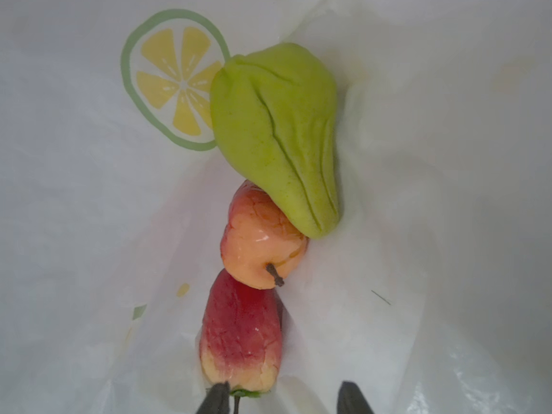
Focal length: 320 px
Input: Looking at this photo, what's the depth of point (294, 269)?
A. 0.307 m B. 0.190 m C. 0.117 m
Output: B
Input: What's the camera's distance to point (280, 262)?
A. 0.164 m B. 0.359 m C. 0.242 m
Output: A
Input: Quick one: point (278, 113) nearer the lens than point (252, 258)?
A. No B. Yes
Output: B
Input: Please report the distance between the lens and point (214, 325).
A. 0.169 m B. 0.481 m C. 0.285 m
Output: A
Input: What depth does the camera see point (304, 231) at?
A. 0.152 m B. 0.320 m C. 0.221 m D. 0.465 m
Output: A
